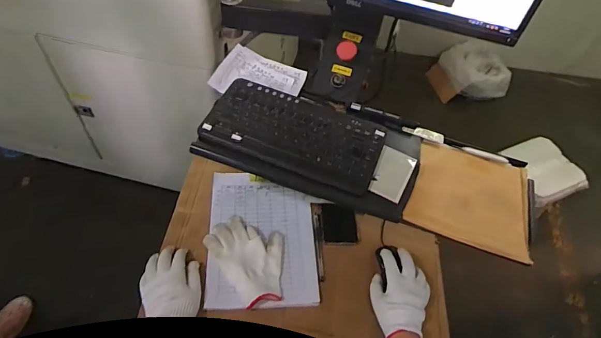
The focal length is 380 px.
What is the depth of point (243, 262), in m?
0.740
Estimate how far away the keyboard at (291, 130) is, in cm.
69.5
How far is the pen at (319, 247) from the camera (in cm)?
77.1
